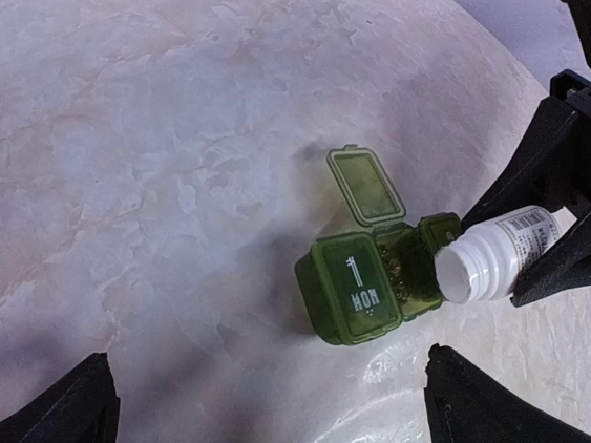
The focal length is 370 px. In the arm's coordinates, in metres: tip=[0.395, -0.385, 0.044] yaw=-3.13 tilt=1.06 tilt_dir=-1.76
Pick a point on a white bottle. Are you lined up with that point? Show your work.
White bottle: pixel (478, 269)
Where the gripper would land if it went straight down: (238, 381)
Error right in the image: about 0.078 m
Error up in the image: about 0.031 m
Image right, in the arm's axes = (cos(yaw), sin(yaw)) = (cos(-3.13), sin(-3.13)) = (-1.000, -0.012)
Image up, in the arm's axes = (-sin(yaw), cos(yaw)) = (0.012, -1.000)
Move = error right * image right + error up * image up = 0.078 * (-1.000, -0.012) + 0.031 * (0.012, -1.000) = (-0.078, -0.032) m
Target = tip + move = (0.395, -0.385) + (-0.078, -0.032) = (0.317, -0.417) m
Length of the move = sqrt((-0.078)^2 + (-0.032)^2) = 0.084 m
Lined up (within 0.02 m)? 0.084 >= 0.02, so no
